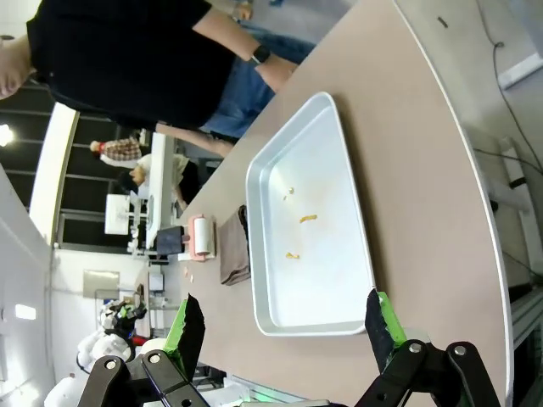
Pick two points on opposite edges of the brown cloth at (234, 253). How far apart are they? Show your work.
Actual span ≈ 16.9 cm
Opposite edges: (233, 215), (235, 283)
Apparent span = √((235 - 233)² + (283 - 215)²) = 68 px
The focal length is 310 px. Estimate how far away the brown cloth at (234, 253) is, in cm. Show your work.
Distance = focal length × actual span / apparent span = 310 × 16.9 / 68 = 77.0 cm
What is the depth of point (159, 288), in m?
4.96
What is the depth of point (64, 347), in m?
3.92
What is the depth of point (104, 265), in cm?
487.5
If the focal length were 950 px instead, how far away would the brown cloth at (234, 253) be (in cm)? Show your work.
Distance = focal length × actual span / apparent span = 950 × 16.9 / 68 = 236.1 cm
